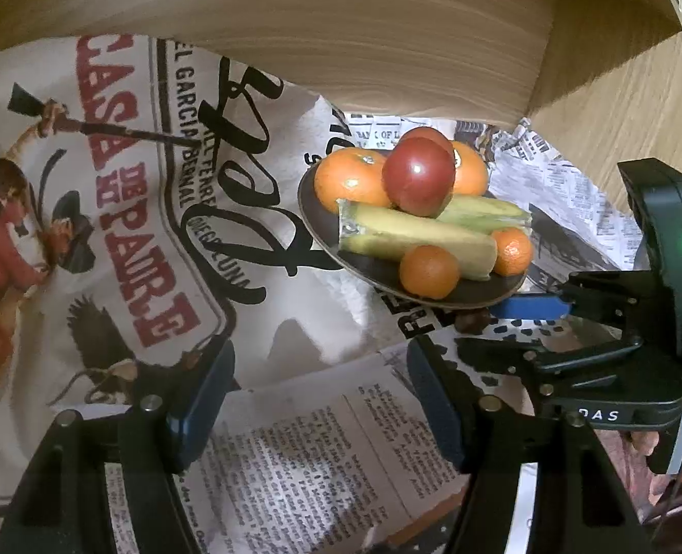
- Length of the straight line joining the spot at column 479, row 204 and the spot at column 520, row 141? Measure in inches. Round it.
- 13 inches.
- From where this photo was taken, how far away is the spot at column 520, row 141? Measure in inches. Round it.
- 17 inches.
- How far away from the viewer does the spot at column 295, row 518 sit? Measure in inches. Round it.
- 4 inches.
- camera to the spot at column 228, row 45 distance pls
Measure in inches. Round it.
- 9 inches.
- what is distance of the spot at column 442, row 430 to the camera
Measure in inches. Round it.
- 3 inches.
- What distance separates the spot at column 306, row 115 from the spot at column 130, row 169? Measure in inches. Round it.
- 7 inches.
- What is the distance between the camera and the spot at column 130, row 169? Measure in inches. Round it.
- 6 inches.
- Estimate the real-world distance between the spot at column 295, row 518 and the spot at column 228, row 45. Measure in inches. Round it.
- 14 inches.
